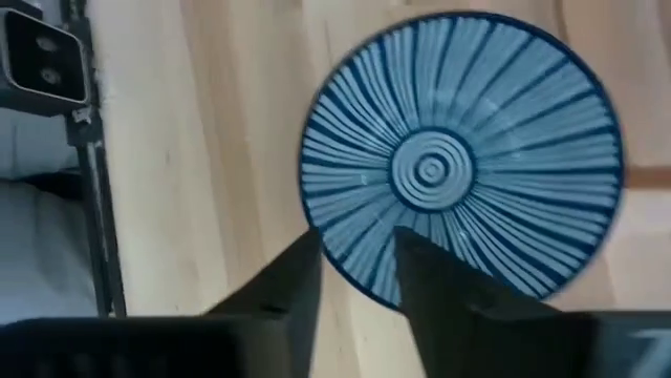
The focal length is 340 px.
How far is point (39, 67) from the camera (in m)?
0.182
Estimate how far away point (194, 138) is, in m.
0.208
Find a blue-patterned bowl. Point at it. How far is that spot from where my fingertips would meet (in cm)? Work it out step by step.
Where the fingertips would meet: at (366, 247), depth ≈ 10.9 cm
Blue-patterned bowl: at (462, 145), depth ≈ 17.0 cm
Forward = object depth − fingertip depth = 17.0 − 10.9 = 6.1 cm
Right of the fingertips ≈ 5.4 cm
Down from the fingertips ≈ -4.0 cm
Total distance = √(forward² + right² + down²) = √(6.1² + 5.4² + (-4.0)²) = 9.1 cm
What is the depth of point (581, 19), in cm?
17.0
